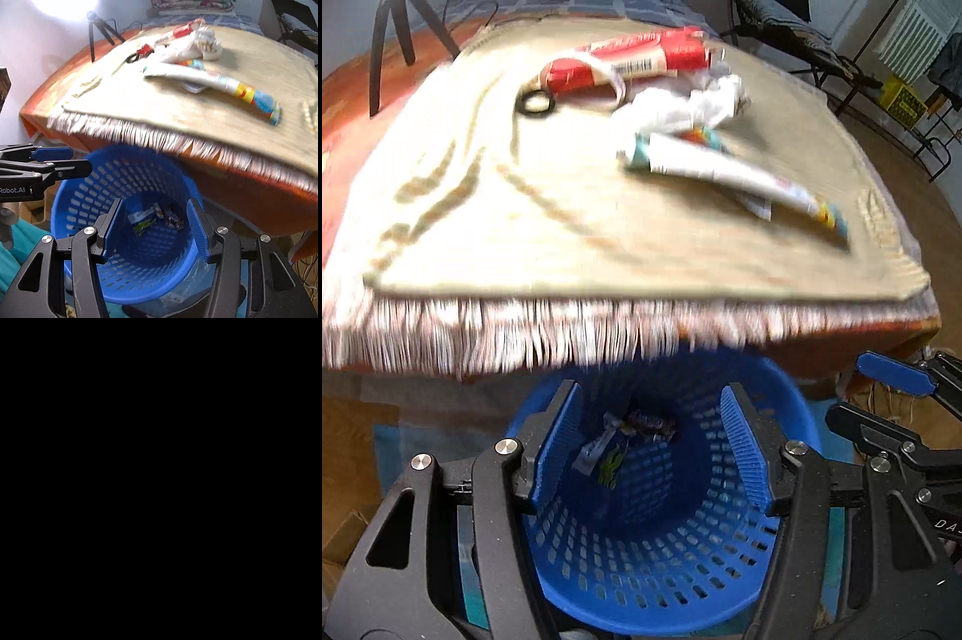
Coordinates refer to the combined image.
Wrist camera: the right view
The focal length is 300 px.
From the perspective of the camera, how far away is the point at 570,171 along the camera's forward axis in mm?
173

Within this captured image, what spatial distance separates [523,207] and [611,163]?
2.64 inches

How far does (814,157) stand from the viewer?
0.26 metres

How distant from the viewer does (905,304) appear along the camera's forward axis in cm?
23.5

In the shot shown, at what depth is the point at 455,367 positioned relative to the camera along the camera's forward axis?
0.13m

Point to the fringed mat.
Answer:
[559,236]

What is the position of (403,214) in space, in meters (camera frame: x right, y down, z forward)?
(-0.144, -0.062, 0.132)

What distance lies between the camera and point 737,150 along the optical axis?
223mm

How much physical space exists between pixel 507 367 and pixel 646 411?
305 millimetres

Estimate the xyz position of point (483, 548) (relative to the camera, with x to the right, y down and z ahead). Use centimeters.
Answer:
(-3.2, 4.5, 4.1)

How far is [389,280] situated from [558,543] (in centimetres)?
23.7

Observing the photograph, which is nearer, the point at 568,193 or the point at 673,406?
the point at 568,193

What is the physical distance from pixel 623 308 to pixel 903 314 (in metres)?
0.29

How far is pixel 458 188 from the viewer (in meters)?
0.15

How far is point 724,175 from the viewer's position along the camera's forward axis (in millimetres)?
173

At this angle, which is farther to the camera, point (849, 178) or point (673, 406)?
point (673, 406)

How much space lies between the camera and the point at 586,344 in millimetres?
143

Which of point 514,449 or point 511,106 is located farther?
point 511,106
